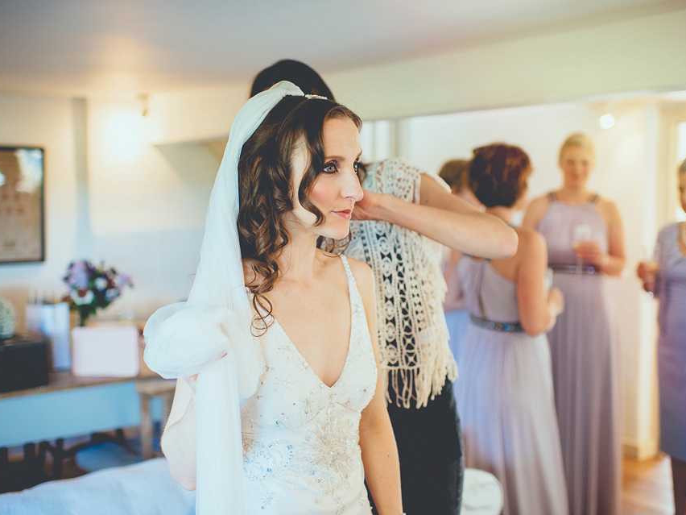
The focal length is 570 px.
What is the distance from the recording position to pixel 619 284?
3983mm

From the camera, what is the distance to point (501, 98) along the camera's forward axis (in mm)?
2770

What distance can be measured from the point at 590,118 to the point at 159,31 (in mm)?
3002

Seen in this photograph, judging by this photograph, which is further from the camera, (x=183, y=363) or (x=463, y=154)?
(x=463, y=154)

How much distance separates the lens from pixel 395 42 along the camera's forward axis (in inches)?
109

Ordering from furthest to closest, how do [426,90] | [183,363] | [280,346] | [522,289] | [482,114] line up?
[482,114] → [426,90] → [522,289] → [280,346] → [183,363]

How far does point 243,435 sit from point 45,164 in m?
3.86

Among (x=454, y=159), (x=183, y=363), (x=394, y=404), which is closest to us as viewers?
(x=183, y=363)

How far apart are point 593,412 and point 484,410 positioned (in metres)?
0.84

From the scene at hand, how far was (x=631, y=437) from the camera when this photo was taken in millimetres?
4025

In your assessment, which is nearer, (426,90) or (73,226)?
(426,90)

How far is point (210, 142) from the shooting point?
5.09 m

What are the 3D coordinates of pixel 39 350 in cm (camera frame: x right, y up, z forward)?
(-173, -53, 328)

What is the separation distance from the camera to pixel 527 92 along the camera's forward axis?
8.79 feet

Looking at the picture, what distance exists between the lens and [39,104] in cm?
429

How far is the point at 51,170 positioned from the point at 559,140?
388cm

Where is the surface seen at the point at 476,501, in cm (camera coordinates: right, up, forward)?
(51, -94, 220)

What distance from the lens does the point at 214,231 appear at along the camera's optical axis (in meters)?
1.19

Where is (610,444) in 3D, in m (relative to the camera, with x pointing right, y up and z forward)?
(1.46, -1.02, 3.10)

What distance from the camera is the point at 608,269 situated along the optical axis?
345cm

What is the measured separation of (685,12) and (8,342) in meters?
3.66

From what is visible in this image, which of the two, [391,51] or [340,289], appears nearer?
[340,289]

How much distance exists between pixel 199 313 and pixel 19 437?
2.91m
